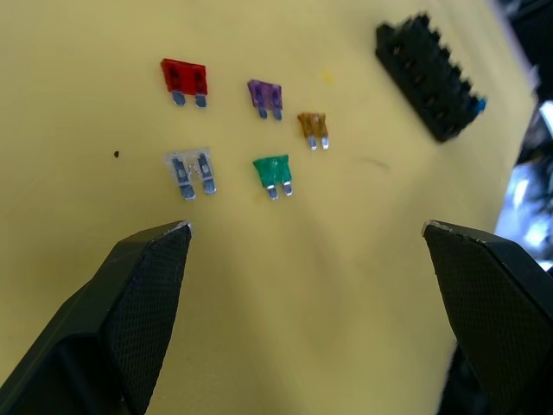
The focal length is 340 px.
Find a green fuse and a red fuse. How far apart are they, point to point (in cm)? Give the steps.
Green fuse: pixel (272, 173), depth ~ 15.6 cm
Red fuse: pixel (185, 78), depth ~ 14.6 cm
Difference in the image plane ~ 5.5 cm
Depth difference = 15.6 - 14.6 = 1.0 cm
Total distance = sqrt(difference in the image plane**2 + depth difference**2) = sqrt(5.5**2 + 1.0**2) = 5.6 cm
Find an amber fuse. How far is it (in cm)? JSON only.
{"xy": [313, 127], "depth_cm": 18.6}
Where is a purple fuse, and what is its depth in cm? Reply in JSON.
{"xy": [265, 92], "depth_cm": 17.3}
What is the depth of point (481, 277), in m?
0.07
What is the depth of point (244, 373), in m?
0.12
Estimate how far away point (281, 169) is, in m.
0.16
